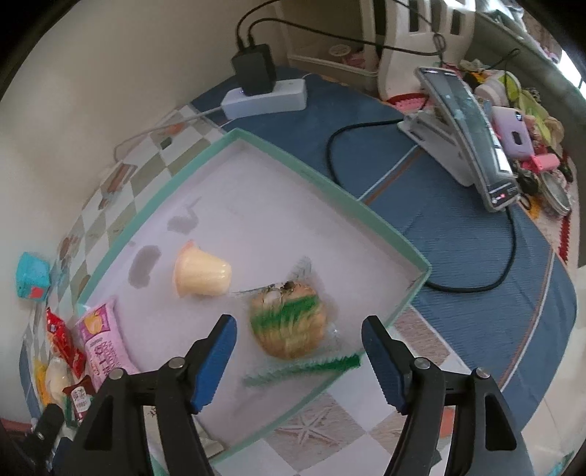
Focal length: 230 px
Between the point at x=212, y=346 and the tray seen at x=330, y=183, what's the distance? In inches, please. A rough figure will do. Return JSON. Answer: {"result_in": 5}
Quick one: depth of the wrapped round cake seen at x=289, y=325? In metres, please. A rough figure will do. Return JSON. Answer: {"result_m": 0.13}
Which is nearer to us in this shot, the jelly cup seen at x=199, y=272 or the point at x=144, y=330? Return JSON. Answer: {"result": "jelly cup seen at x=199, y=272"}
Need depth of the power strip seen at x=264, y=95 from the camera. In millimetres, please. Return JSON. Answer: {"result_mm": 235}
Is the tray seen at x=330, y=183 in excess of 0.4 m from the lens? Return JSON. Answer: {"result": false}
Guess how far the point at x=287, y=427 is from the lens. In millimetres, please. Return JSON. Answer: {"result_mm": 134}
